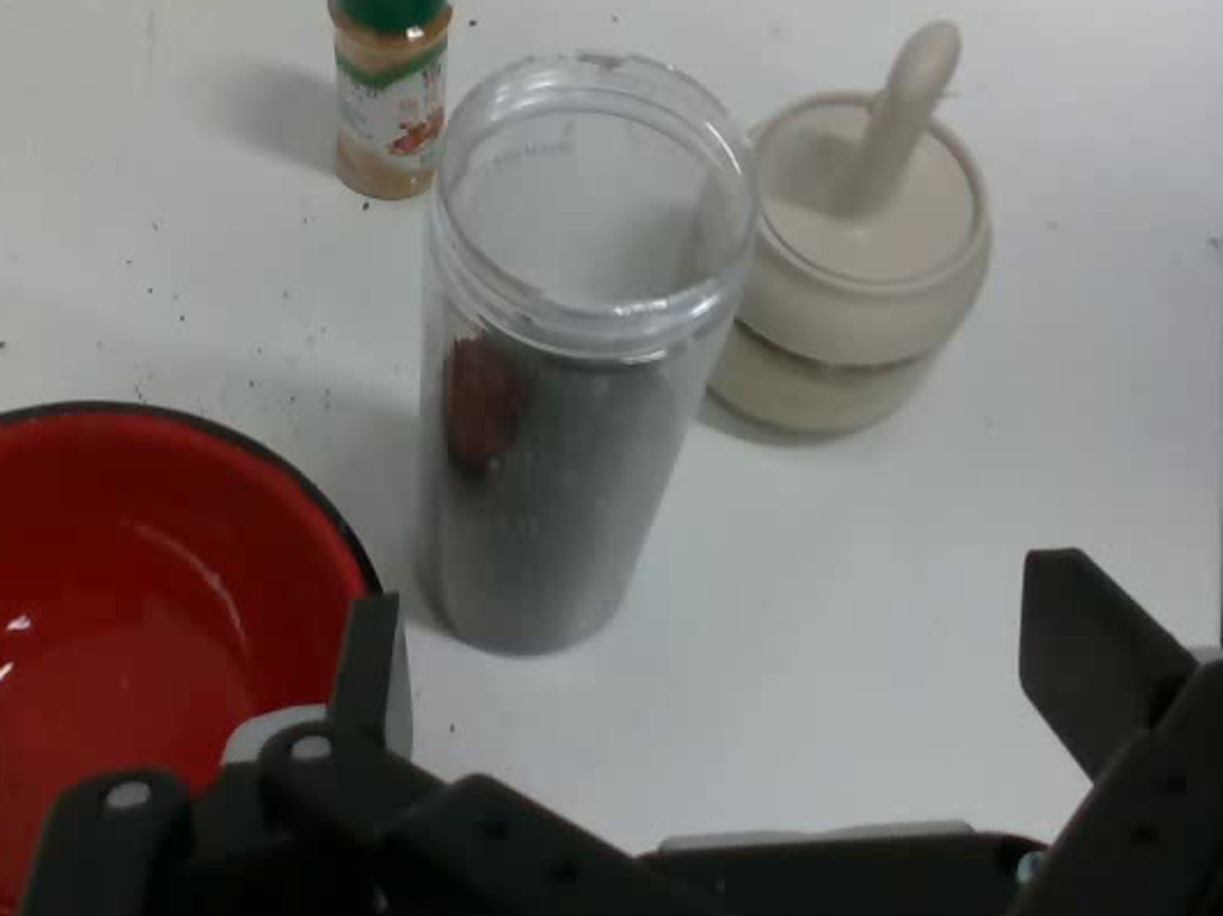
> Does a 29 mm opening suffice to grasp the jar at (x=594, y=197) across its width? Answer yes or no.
no
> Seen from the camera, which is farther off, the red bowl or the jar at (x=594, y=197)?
red bowl
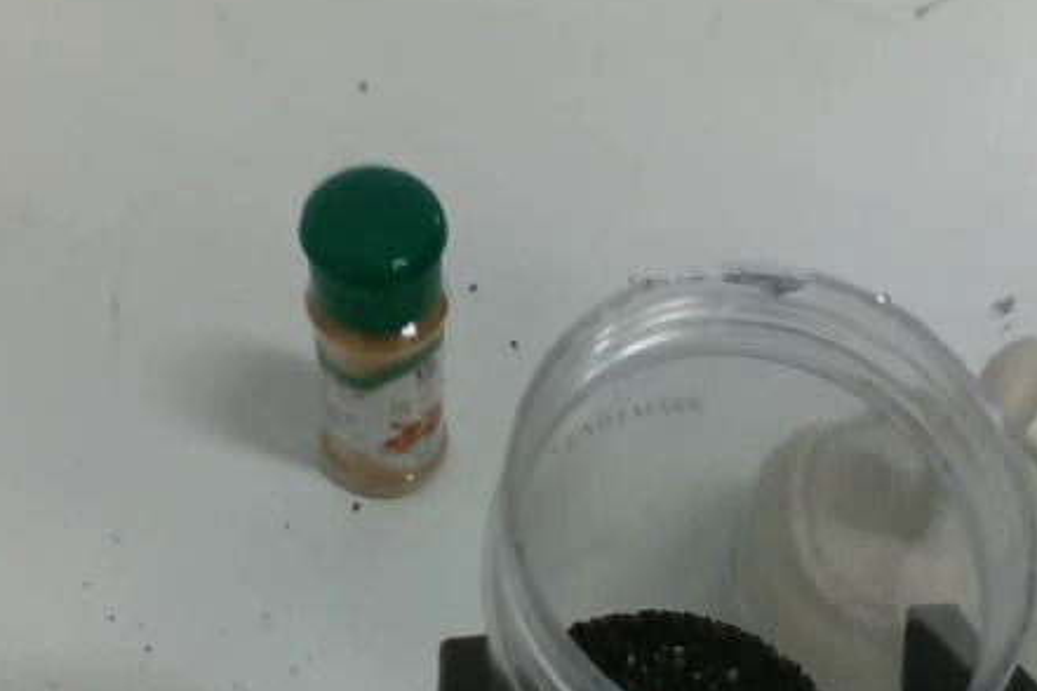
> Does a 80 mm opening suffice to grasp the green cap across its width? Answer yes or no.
yes
